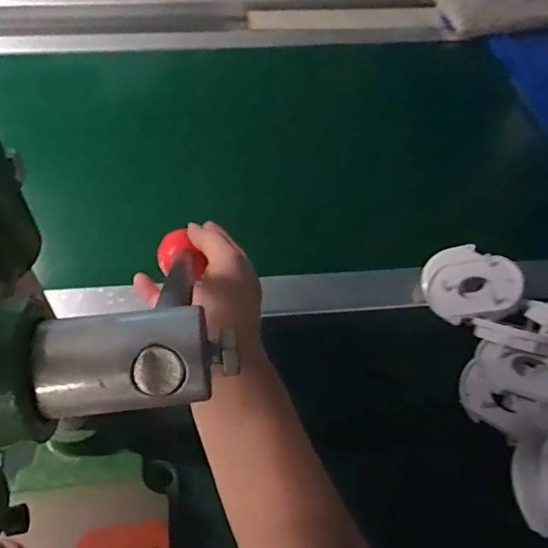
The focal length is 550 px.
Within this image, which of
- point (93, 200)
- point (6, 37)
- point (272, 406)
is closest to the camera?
point (272, 406)

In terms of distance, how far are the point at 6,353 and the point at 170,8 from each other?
0.821 m

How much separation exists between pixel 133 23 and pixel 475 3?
19.46 inches

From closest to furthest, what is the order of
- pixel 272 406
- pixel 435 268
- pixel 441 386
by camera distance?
pixel 272 406, pixel 441 386, pixel 435 268

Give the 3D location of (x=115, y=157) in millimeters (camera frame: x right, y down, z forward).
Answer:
(-189, -139, 652)

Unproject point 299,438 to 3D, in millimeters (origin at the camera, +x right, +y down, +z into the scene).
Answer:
(13, 83, 276)

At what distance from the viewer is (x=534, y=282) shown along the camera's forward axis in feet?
1.505

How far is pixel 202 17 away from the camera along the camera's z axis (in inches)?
32.41

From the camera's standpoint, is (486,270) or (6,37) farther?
(6,37)

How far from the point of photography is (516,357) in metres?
0.391

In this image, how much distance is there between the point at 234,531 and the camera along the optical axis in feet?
0.927

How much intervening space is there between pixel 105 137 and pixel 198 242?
0.394m

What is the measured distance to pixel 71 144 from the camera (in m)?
0.660

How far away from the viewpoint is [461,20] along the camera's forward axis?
30.58 inches

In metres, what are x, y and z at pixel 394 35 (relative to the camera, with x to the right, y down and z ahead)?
(0.169, -0.333, 0.766)

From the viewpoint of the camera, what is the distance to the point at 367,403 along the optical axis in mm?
464

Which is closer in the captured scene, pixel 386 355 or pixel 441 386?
pixel 441 386

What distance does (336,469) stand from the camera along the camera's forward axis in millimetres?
469

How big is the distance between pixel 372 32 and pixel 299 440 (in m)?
0.660

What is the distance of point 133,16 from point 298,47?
10.70 inches

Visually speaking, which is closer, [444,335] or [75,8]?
[444,335]

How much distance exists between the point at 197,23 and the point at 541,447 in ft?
2.402

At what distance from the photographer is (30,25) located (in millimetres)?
788
